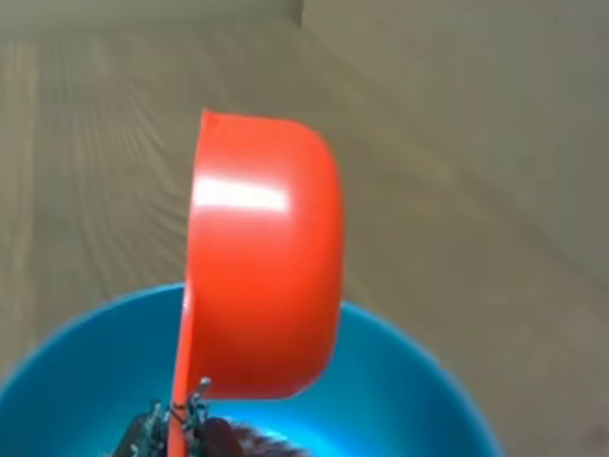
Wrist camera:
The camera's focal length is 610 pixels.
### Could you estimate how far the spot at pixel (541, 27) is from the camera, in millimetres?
464

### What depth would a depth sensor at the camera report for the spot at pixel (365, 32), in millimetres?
711

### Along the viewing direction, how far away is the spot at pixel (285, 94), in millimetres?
697

